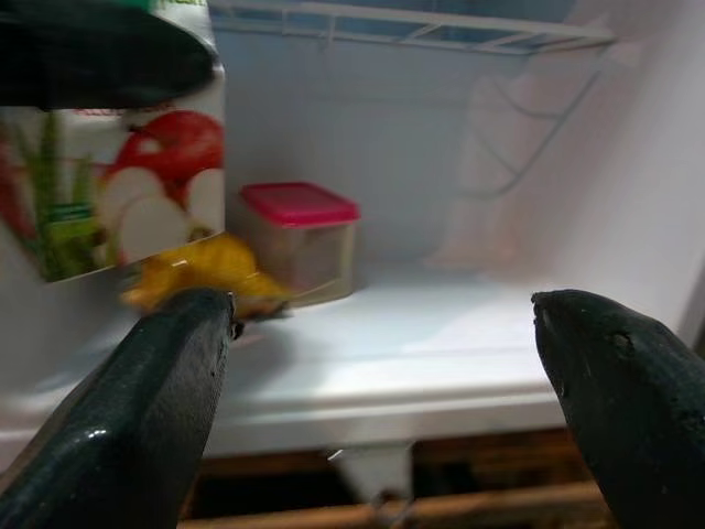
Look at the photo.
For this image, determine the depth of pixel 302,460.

22.5 cm

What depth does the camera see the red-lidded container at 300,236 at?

28.9 cm

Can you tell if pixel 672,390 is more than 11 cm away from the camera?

nope

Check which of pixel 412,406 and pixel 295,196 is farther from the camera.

pixel 295,196

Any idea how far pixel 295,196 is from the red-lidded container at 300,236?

5.2 cm

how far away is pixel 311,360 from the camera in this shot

26.4 cm

